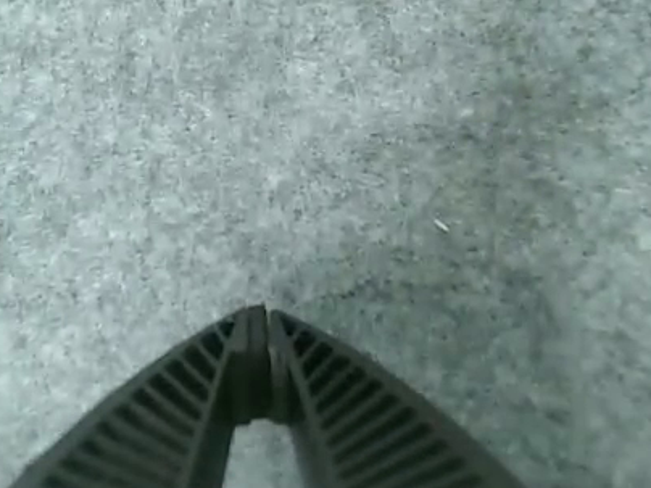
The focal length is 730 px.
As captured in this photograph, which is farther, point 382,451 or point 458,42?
point 458,42

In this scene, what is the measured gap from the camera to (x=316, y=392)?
0.356ft

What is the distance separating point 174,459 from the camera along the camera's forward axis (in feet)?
0.305

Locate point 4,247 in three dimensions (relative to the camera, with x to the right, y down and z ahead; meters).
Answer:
(-0.074, 0.001, 0.168)

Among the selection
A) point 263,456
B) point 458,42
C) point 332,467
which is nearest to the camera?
point 332,467

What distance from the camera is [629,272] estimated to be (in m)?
0.159

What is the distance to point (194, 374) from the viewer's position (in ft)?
0.367

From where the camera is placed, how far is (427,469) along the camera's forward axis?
0.089 meters

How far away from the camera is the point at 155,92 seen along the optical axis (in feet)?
0.575

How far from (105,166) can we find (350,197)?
0.059 meters

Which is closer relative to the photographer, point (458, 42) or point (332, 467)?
point (332, 467)

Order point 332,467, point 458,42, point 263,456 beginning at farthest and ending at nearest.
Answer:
point 458,42
point 263,456
point 332,467

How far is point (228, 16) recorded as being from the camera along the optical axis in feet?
0.589

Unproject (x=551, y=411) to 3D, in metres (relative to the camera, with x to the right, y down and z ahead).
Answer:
(0.046, 0.034, 0.153)

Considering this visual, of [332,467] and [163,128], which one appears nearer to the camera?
[332,467]

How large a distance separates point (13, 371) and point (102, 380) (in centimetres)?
2.0

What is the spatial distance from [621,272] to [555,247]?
0.014 metres

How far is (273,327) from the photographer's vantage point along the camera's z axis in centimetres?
12.7

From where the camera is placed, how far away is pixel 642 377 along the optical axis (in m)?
0.153

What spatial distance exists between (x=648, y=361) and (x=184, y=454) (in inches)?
4.10

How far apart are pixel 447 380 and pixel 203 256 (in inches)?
2.35

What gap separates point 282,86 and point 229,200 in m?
0.031

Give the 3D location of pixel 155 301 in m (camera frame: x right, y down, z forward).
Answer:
(-0.038, 0.013, 0.163)
